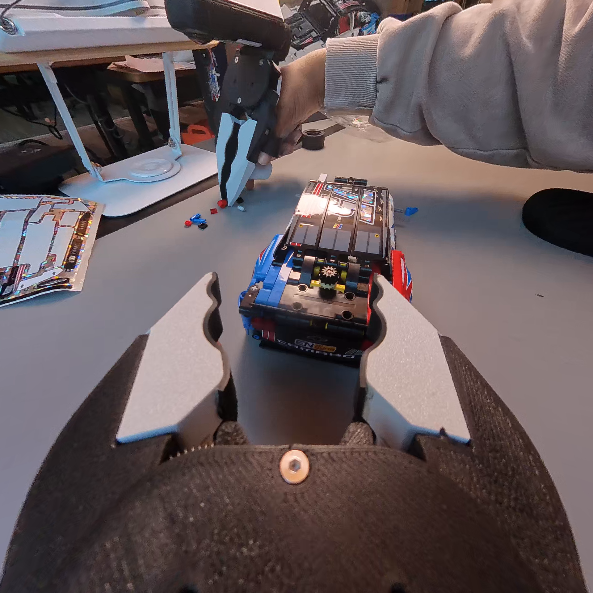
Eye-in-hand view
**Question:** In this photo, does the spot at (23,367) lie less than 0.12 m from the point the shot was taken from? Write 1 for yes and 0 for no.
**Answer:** 0

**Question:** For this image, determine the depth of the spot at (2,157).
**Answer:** I'd estimate 0.318 m.

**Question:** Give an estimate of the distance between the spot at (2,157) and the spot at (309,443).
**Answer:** Best guess: 0.496 m.

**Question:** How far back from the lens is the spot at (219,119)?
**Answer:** The depth is 0.307 m.

